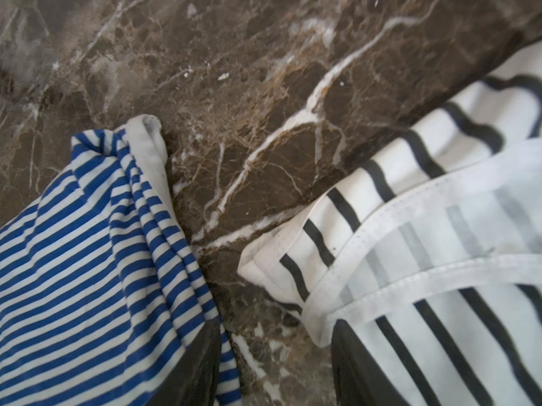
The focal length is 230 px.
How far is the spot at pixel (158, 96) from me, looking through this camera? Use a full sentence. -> From the viewpoint of this photo, the spot at pixel (158, 96) is 153 mm away.
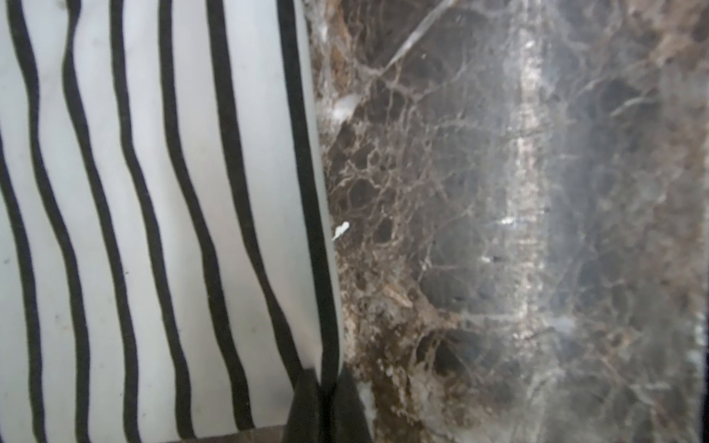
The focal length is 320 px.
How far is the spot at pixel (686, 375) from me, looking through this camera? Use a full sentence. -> From the viewpoint of this photo, the spot at pixel (686, 375) is 90 mm away.
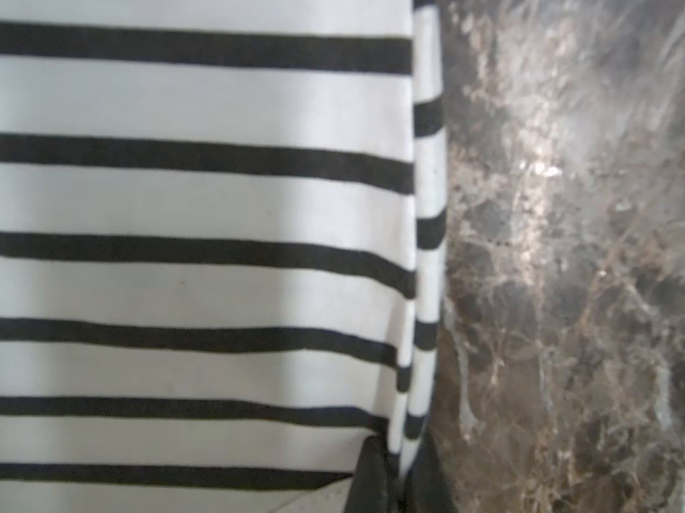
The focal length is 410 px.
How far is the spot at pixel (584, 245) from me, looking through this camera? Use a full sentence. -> From the viewpoint of this photo, the spot at pixel (584, 245) is 80 mm away.
